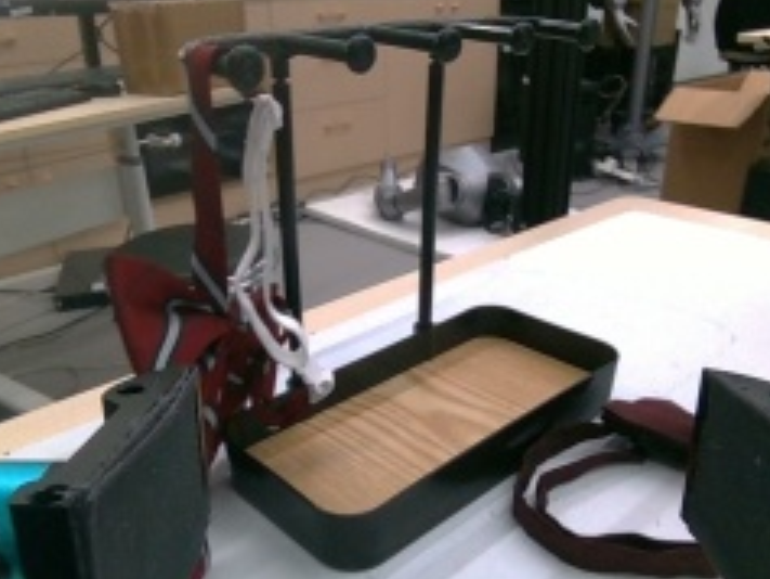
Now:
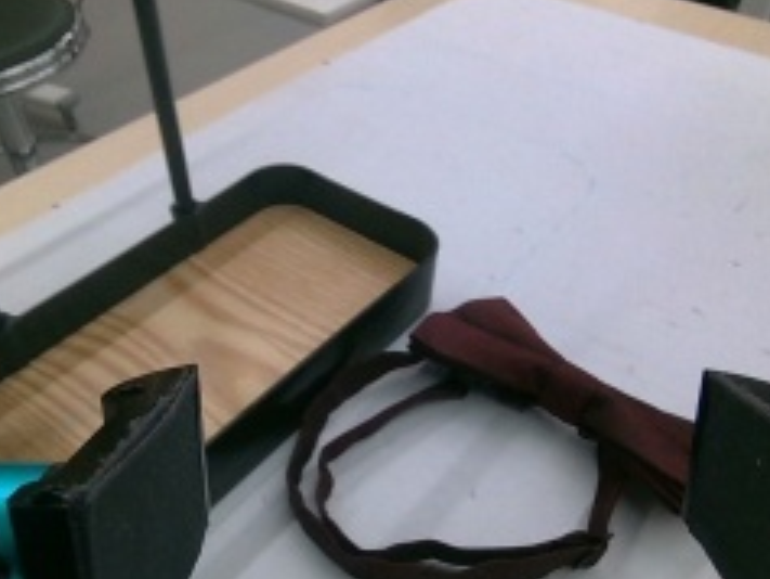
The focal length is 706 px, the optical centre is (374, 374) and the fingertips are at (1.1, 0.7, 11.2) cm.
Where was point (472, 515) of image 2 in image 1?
[661, 531]
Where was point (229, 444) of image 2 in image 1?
[462, 470]
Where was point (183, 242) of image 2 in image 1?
[418, 352]
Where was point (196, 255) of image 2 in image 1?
[428, 361]
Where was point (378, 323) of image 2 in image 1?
[570, 410]
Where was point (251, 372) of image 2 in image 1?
[475, 430]
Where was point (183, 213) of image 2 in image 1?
[423, 329]
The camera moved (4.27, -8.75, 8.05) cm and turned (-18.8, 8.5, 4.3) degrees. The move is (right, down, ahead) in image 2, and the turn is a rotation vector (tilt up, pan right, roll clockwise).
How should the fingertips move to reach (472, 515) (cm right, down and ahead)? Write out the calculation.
Match in image 1: (661, 531)
Lens distortion: small
Corrected for the turn = (661, 531) rotated by (18.8, -8.5, -4.3) degrees = (543, 278)
Disparity in y = 278 - 515 = -237 px
Pixels from centre = 278 - 374 = -96 px
Depth = (focal length × move down - pixels from centre × move ahead) / disparity = (706 × (-8.75) - (-96) × 8.05) / (-237) = (-6177.5 - (-772.8)) / (-237) = -5404.7 / (-237) = 22.8 cm
Right of the camera = (x - centre x) × depth / focal length = (472 - 374) × 22.8 / 706 = 3.2 cm
Down from the camera = (y - centre y) × depth / focal length = (515 - 374) × 22.8 / 706 = 4.6 cm
From the fingertips = (right, down, depth) - fingertips = (3.2, 4.6, 22.8) - (1.1, 0.7, 11.2) = (2.1, 3.9, 11.6) cm
Would the fingertips close on that exact spot? no
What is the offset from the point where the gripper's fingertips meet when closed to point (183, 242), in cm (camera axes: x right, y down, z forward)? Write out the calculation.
Match in image 1: (418, 352)
Lens distortion: small
Corrected for the turn = (418, 352) rotated by (18.8, -8.5, -4.3) degrees = (300, 109)
Disparity in y = 109 - 242 = -133 px
Pixels from centre = 109 - 374 = -265 px
Depth = (focal length × move down - pixels from centre × move ahead) / disparity = (706 × (-8.75) - (-265) × 8.05) / (-133) = (-6177.5 - (-2133.25)) / (-133) = -4044.25 / (-133) = 30.4 cm
Right of the camera = (x - centre x) × depth / focal length = (183 - 374) × 30.4 / 706 = -8.2 cm
Down from the camera = (y - centre y) × depth / focal length = (242 - 374) × 30.4 / 706 = -5.7 cm
From the fingertips = (right, down, depth) - fingertips = (-8.2, -5.7, 30.4) - (1.1, 0.7, 11.2) = (-9.3, -6.4, 19.2) cm
Would the fingertips close on that exact spot? no
